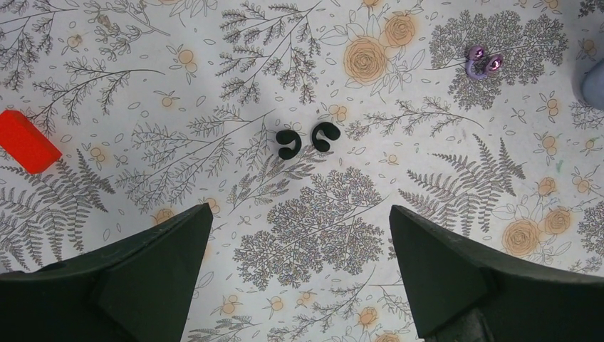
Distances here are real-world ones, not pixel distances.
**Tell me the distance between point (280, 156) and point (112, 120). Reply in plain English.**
I get 0.152 m.

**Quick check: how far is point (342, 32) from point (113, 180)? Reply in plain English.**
roughly 0.244 m

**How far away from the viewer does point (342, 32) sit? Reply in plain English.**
0.269 m or so.

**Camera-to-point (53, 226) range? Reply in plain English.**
It's roughly 0.276 m from the lens.

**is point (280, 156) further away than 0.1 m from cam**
yes

